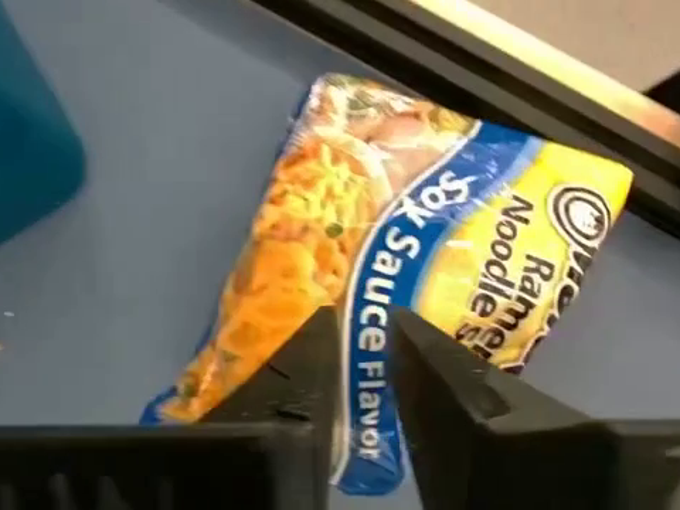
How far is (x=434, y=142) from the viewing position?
146 mm

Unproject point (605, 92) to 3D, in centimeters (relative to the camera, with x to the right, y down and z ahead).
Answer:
(10.1, -6.1, 17.7)

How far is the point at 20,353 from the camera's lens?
6.68 inches

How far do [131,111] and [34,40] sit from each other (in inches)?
1.92

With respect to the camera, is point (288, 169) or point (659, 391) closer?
point (288, 169)

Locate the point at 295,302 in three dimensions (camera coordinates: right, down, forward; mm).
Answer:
(-12, 13, 128)

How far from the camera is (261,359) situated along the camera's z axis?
0.409ft

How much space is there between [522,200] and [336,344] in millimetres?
80

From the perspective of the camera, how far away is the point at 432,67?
0.170 m

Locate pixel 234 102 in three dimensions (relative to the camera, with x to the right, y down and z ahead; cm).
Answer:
(-4.1, -5.9, 17.8)

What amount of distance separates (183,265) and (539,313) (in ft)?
0.403

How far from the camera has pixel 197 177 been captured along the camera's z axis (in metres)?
0.176

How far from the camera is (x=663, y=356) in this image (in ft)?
0.569

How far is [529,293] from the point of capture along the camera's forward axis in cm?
12.8

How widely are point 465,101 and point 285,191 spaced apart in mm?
80

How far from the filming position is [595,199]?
0.474 ft

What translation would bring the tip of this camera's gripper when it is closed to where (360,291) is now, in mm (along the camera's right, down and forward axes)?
(-2, -8, 18)

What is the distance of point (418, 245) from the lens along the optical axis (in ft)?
0.428

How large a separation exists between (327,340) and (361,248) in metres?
0.049

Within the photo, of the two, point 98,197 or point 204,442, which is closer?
point 204,442

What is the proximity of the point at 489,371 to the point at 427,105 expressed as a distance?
0.108 m

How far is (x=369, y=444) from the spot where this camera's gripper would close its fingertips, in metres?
0.034

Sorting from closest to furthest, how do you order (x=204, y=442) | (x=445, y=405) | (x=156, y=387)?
(x=204, y=442)
(x=445, y=405)
(x=156, y=387)

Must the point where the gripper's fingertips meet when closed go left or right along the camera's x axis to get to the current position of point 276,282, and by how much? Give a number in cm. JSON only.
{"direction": "left", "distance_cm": 2.6}

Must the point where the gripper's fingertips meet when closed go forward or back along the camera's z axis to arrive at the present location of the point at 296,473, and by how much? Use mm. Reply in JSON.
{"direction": "back", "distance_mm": 61}

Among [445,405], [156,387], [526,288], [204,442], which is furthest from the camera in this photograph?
[156,387]
